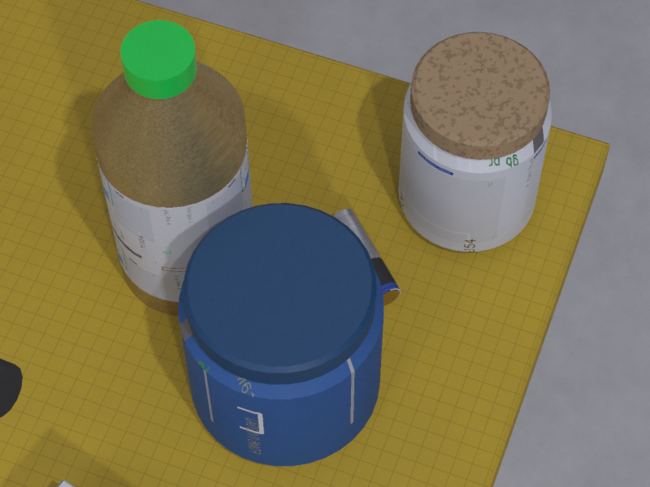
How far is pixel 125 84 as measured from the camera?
717mm

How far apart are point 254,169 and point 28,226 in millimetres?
115

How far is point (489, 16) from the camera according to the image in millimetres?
1794

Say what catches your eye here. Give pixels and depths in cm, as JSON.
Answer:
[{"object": "bottle", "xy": [167, 157], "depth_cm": 72.1}]

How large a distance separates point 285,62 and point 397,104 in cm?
6.4

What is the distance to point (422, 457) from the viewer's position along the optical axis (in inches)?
31.30

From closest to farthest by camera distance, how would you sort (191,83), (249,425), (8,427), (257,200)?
(191,83), (249,425), (8,427), (257,200)

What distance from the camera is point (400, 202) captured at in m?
0.855

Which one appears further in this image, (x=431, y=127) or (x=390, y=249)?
(x=390, y=249)

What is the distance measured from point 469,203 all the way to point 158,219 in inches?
5.81

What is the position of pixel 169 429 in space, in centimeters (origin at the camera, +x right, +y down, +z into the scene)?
(-7.2, 8.6, 80.2)

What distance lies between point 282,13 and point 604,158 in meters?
0.959

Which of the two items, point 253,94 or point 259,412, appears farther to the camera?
point 253,94

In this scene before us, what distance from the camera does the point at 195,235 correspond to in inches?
30.18

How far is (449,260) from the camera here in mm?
846

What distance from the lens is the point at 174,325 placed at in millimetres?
829

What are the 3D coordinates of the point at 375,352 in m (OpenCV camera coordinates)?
(0.022, 0.047, 0.746)

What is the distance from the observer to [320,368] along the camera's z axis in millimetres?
714
